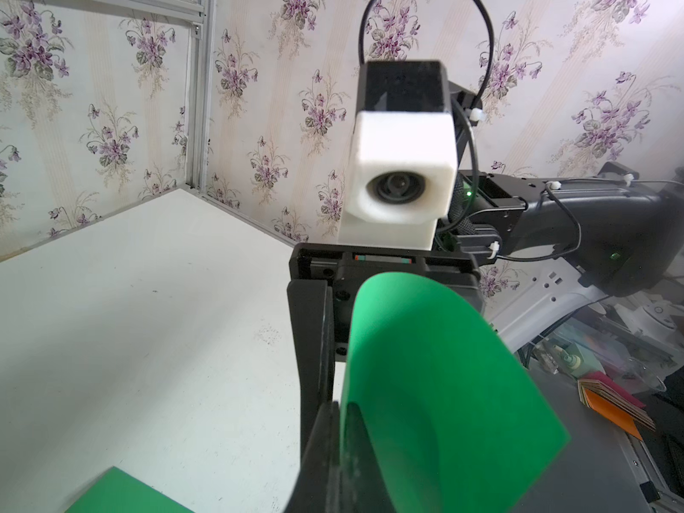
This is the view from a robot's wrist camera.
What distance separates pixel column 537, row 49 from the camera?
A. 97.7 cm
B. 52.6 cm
B
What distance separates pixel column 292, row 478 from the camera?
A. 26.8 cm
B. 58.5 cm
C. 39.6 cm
C
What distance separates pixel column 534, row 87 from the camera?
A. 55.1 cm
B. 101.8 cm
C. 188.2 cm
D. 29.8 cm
A
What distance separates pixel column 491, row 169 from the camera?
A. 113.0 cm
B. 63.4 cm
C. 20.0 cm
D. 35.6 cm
B
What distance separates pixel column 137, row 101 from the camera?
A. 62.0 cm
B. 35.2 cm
A
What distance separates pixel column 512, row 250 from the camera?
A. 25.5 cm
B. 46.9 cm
A
